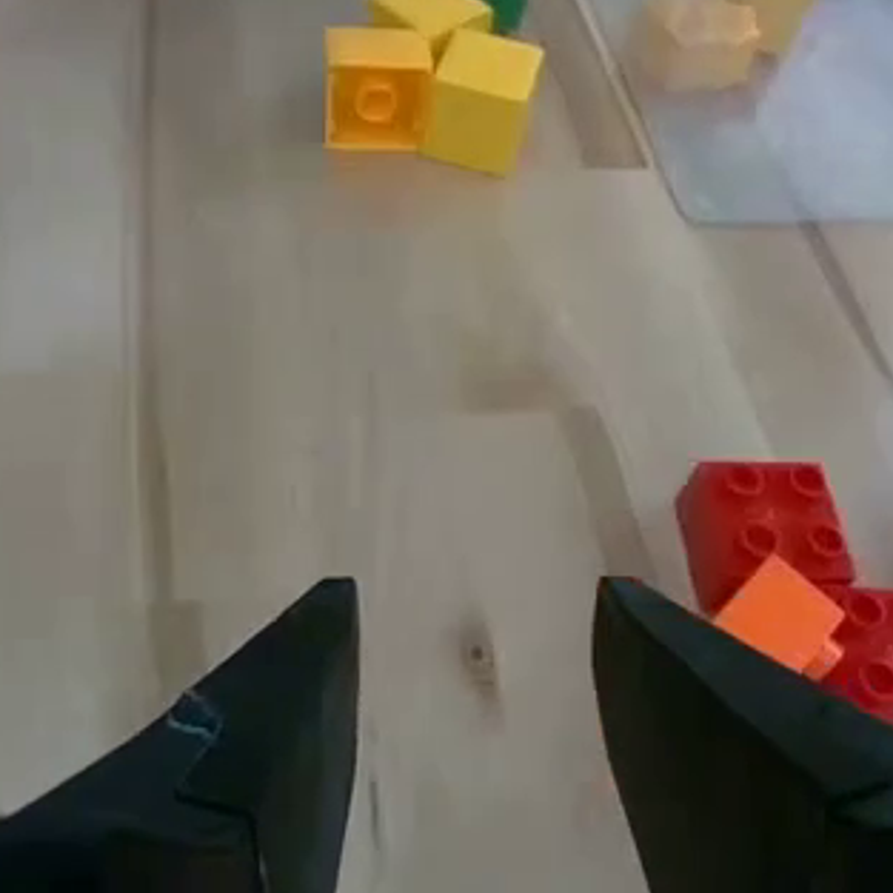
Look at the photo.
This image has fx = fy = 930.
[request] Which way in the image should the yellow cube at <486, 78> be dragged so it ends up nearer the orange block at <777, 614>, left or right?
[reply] right
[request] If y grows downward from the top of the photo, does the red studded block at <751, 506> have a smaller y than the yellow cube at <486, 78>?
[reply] no
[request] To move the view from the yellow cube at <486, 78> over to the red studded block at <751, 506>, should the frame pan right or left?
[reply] right
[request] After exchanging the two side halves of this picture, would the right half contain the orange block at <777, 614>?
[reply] no
